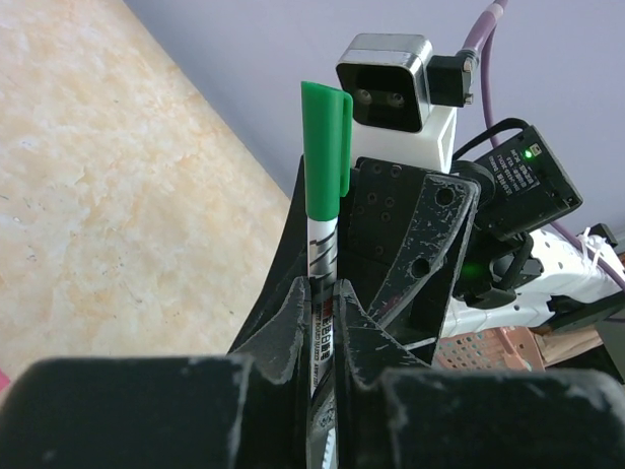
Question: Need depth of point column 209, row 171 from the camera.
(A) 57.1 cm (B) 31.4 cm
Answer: (A) 57.1 cm

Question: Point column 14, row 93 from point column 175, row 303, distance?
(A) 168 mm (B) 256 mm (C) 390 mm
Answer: (B) 256 mm

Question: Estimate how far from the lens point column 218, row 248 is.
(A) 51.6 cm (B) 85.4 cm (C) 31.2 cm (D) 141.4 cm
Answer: (A) 51.6 cm

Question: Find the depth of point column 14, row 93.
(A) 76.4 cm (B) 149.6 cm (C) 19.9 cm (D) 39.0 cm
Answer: (D) 39.0 cm

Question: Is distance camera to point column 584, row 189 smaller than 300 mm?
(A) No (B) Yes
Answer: (A) No

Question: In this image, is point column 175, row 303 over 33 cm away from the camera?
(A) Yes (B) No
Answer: (A) Yes

